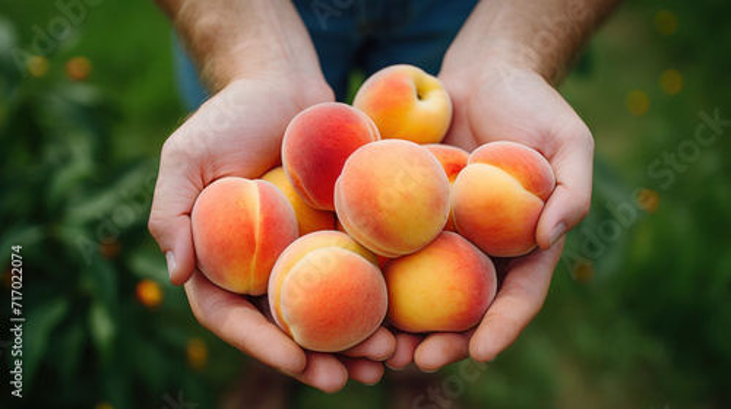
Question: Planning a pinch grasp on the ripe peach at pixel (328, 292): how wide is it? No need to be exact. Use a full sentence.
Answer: A grasp on the ripe peach at pixel (328, 292) requires a jaw opening of about 2 in.

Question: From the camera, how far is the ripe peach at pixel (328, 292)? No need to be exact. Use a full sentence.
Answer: Measured from the camera, the ripe peach at pixel (328, 292) is 17 in away.

